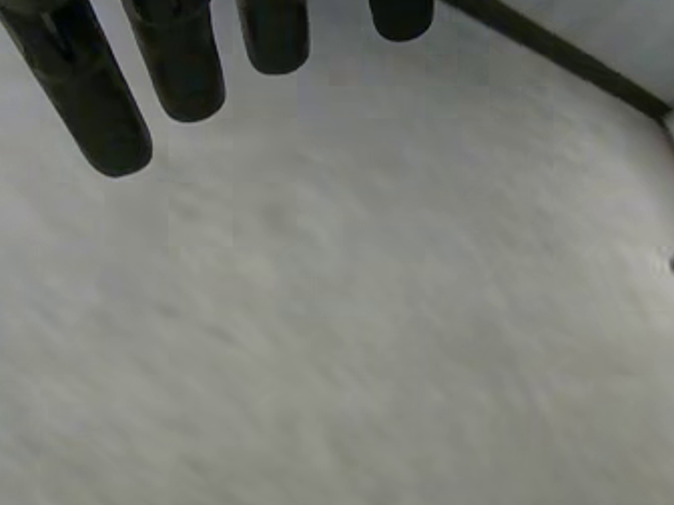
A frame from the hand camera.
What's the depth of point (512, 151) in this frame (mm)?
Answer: 1780 millimetres.
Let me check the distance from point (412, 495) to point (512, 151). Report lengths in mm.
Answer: 994 millimetres.
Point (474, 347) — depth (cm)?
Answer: 128 centimetres.
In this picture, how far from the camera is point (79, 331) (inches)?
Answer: 33 inches.
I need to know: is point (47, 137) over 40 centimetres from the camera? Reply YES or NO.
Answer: YES.
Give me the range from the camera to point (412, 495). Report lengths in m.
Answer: 1.01 metres.
